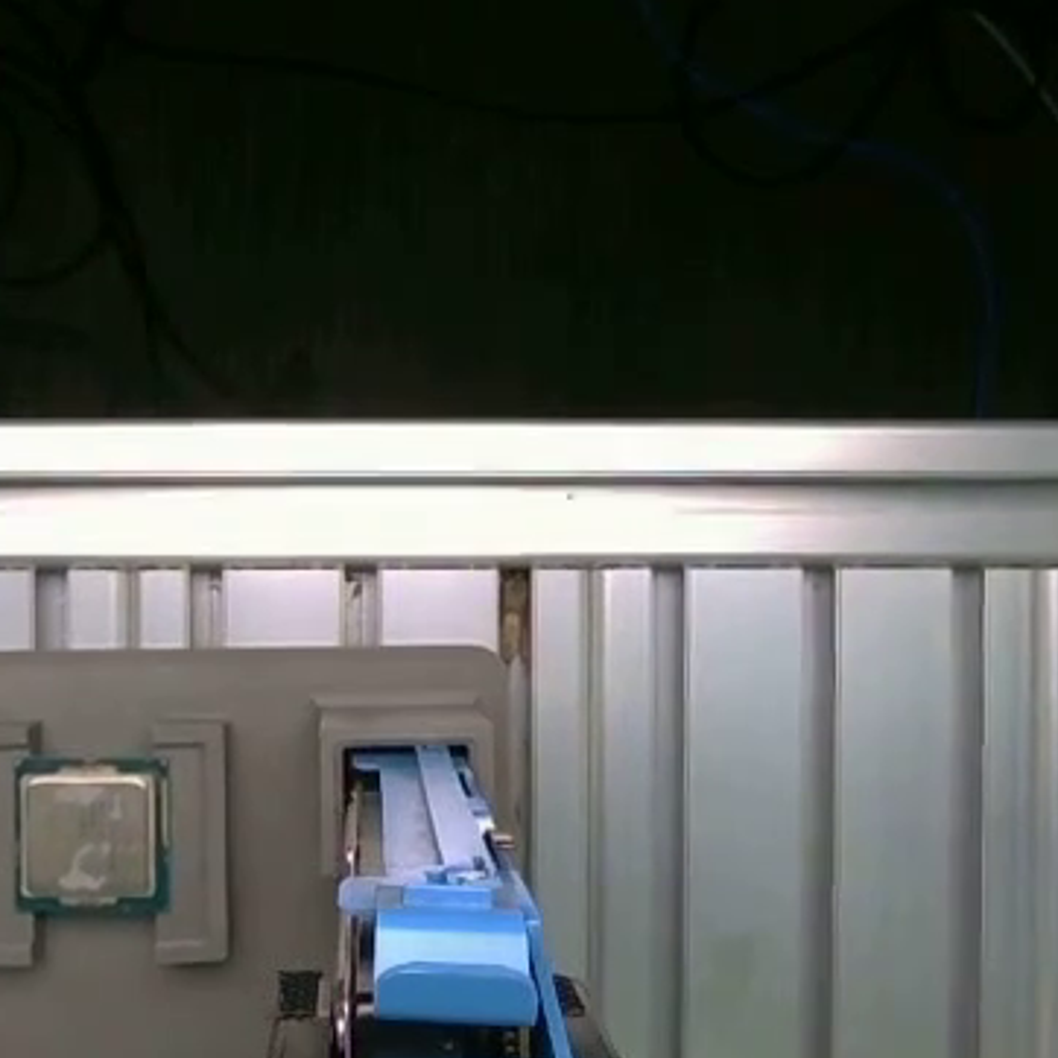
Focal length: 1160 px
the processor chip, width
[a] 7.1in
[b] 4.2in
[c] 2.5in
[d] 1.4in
d

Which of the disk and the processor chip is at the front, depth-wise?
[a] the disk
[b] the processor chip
a

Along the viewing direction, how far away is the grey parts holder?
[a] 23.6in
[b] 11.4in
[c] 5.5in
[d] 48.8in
b

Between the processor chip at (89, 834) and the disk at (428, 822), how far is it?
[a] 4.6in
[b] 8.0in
a

